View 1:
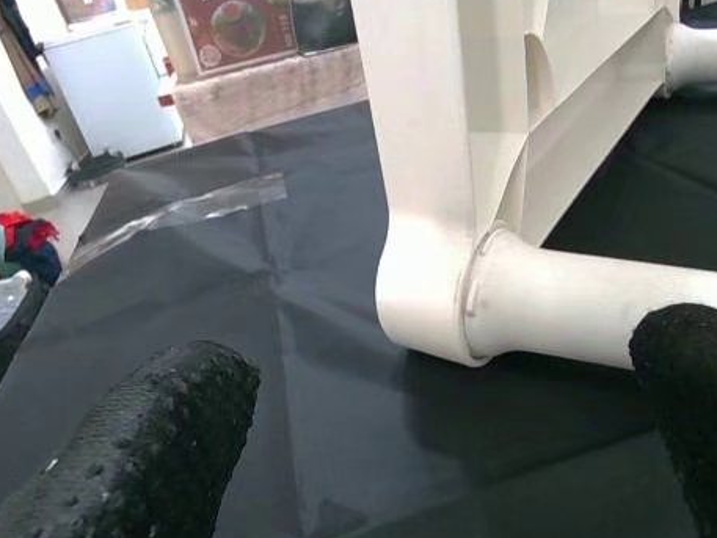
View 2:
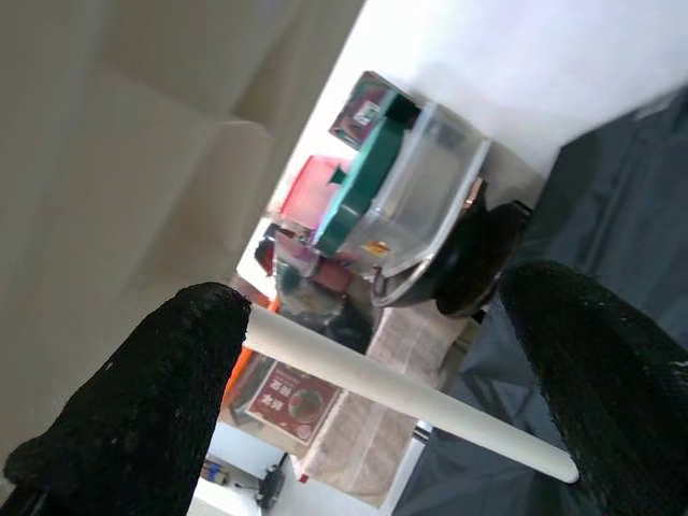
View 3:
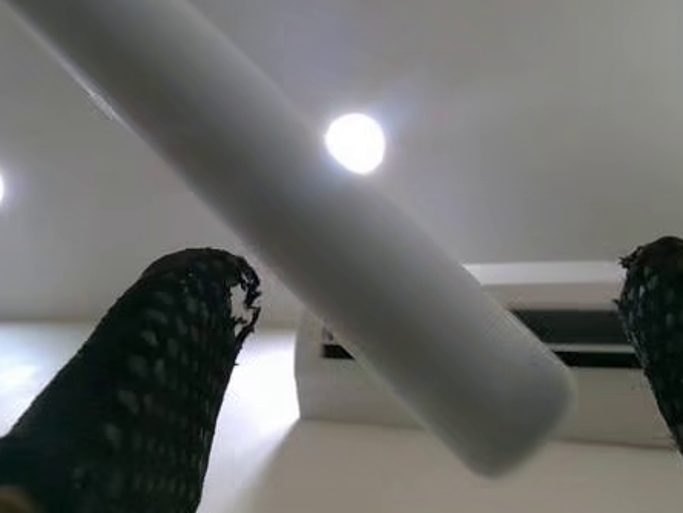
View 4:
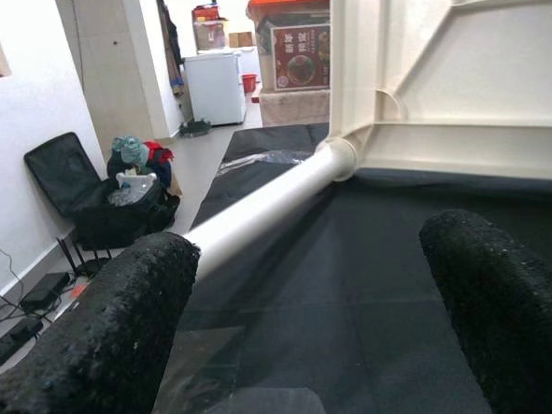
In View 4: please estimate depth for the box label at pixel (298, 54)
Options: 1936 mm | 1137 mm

1137 mm

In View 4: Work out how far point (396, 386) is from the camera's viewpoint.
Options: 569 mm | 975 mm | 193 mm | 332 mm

193 mm

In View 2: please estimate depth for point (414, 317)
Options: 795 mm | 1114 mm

1114 mm

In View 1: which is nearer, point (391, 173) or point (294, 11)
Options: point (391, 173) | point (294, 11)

point (391, 173)

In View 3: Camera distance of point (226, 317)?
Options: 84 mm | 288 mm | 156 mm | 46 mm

84 mm

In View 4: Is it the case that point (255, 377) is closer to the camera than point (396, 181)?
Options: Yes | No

Yes

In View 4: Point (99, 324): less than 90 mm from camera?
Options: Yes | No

Yes

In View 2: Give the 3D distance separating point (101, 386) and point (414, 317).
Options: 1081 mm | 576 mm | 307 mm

1081 mm

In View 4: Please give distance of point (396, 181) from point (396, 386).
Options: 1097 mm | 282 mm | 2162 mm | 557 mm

282 mm

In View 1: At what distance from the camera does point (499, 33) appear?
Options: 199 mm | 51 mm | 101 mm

199 mm

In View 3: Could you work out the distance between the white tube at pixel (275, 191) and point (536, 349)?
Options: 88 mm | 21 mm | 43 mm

43 mm

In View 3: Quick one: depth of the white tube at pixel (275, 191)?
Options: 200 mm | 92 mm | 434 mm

92 mm

